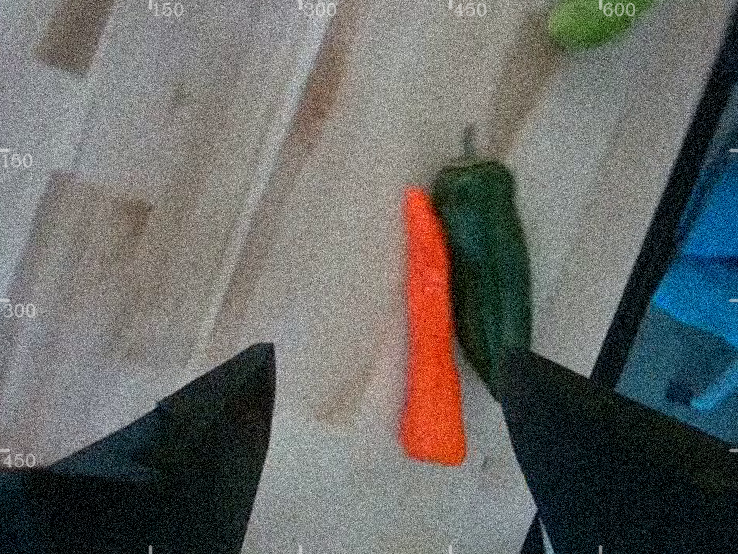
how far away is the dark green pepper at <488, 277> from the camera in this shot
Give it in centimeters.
around 25.7 centimetres

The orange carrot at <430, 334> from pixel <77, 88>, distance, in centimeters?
around 19.6 centimetres

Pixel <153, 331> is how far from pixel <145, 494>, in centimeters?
around 20.3 centimetres

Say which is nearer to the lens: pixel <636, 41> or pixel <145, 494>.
pixel <145, 494>

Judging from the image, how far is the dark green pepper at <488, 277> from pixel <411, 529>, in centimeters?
around 15.8 centimetres

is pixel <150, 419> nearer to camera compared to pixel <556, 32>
yes

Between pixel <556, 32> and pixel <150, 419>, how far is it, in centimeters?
around 26.5 centimetres

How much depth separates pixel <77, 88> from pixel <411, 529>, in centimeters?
around 8.6 centimetres

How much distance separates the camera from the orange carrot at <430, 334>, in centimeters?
around 26.0 centimetres

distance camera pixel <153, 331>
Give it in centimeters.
around 23.6 centimetres

